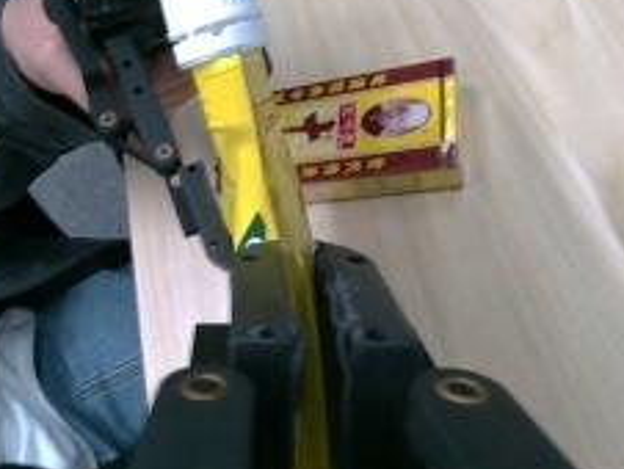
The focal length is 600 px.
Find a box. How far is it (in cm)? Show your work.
Position in the image: (368, 125)
Opposite edges: (363, 75), (383, 195)
Apparent span = √((383 − 363)² + (195 − 75)²) = 122 px
Real span ≈ 6.3 cm
Distance from the camera = focal length × real span / apparent span = 600 × 6.3 / 122 = 31.0 cm
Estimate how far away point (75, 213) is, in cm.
137.8
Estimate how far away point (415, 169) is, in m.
0.270
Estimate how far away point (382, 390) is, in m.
0.076
